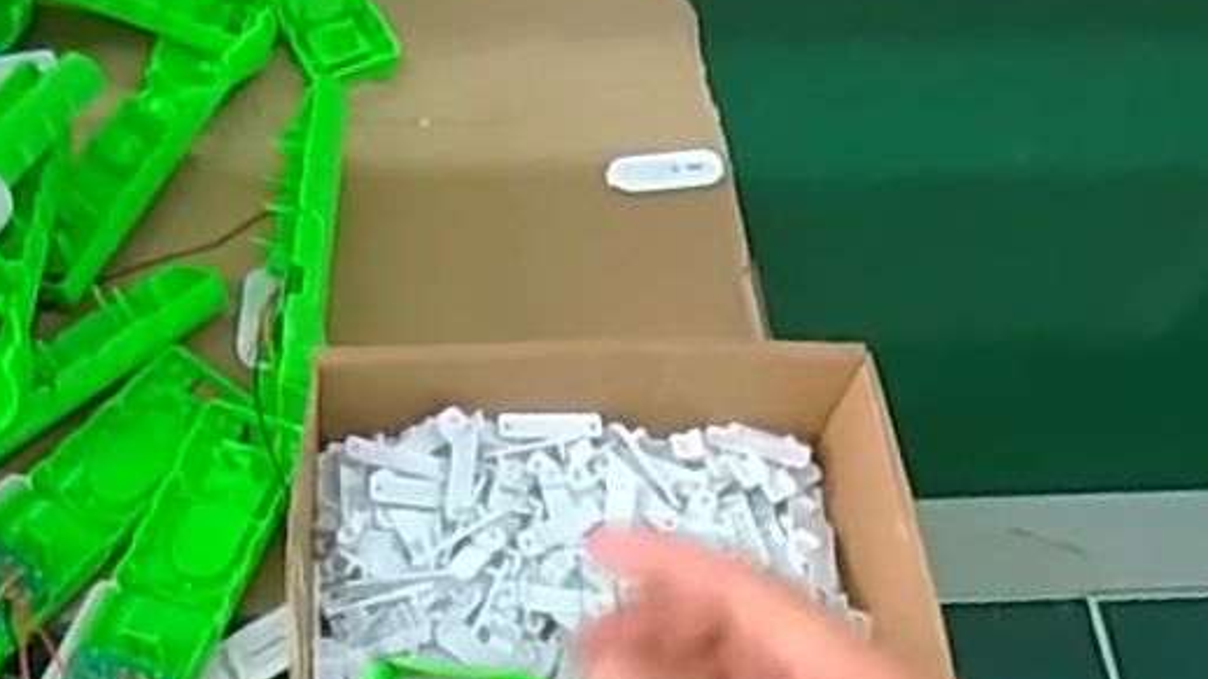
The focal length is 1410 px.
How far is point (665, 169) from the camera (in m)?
0.601
